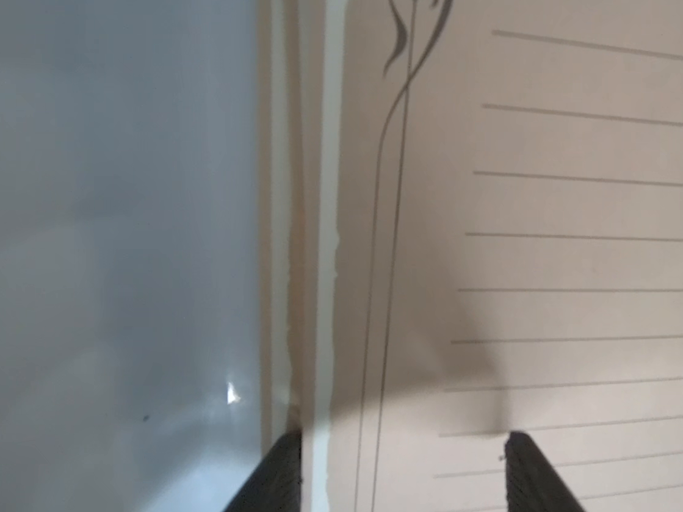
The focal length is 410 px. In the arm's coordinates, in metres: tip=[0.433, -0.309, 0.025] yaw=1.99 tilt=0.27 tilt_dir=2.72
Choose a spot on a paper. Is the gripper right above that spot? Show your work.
Paper: at (677, 239)
Spot straight below the gripper: (403, 449)
Offset right in the image ≈ 0.061 m
Offset up in the image ≈ 0.046 m
Image right, in the arm's axes = (cos(yaw), sin(yaw)) = (cos(1.99), sin(1.99)) = (-0.407, 0.913)
Image up, in the arm's axes = (-sin(yaw), cos(yaw)) = (-0.913, -0.407)
Move = offset right × image right + offset up × image up = 0.061 × (-0.407, 0.913) + 0.046 × (-0.913, -0.407) = (-0.067, 0.037) m
Goal = tip + move = (0.433, -0.309) + (-0.067, 0.037) = (0.366, -0.272) m
Distance to move = √((-0.067)² + 0.037²) = 0.077 m
Lined up (within 0.02 m)? 0.077 ≥ 0.02, so no
